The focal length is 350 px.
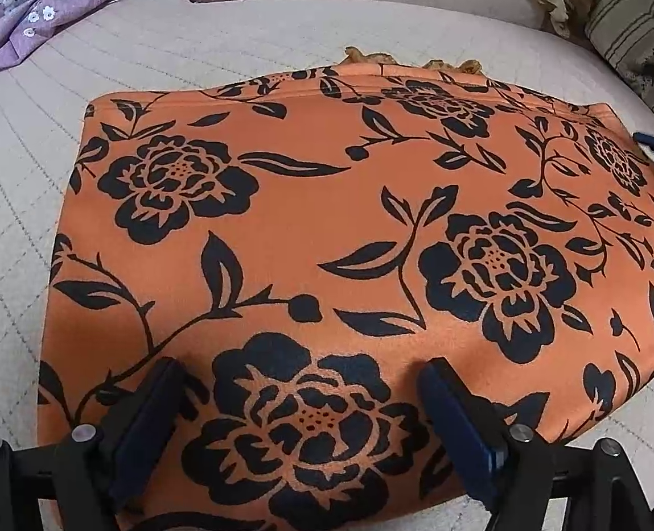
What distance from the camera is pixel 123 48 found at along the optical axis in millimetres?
290

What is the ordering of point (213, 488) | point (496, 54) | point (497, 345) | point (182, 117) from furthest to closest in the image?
point (496, 54) > point (182, 117) > point (497, 345) > point (213, 488)

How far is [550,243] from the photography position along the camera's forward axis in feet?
0.488

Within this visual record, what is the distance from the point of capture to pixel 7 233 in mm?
147

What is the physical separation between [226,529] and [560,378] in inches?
5.24

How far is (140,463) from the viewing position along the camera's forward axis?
0.069 m

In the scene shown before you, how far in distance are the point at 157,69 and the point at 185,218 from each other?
0.223 meters

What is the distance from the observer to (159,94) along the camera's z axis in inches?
7.48

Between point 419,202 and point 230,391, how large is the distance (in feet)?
0.376

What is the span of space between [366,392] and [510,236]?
0.332ft

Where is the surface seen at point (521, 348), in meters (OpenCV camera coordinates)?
(0.077, 0.032, 0.119)

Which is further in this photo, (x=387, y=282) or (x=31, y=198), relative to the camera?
(x=31, y=198)

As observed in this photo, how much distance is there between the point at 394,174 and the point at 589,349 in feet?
0.411

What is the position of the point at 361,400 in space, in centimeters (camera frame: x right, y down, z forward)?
(1.2, 4.4, 10.7)

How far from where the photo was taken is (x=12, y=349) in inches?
4.42

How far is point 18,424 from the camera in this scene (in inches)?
3.74

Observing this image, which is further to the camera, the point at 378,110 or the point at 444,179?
the point at 378,110

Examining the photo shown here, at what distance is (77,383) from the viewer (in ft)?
0.297

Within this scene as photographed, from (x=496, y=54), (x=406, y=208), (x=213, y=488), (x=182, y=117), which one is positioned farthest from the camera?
(x=496, y=54)

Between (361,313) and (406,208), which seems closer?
(361,313)

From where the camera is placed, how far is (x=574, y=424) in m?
0.103

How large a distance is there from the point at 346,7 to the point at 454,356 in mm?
488

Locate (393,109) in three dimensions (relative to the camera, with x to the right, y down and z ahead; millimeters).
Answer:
(42, -95, 196)
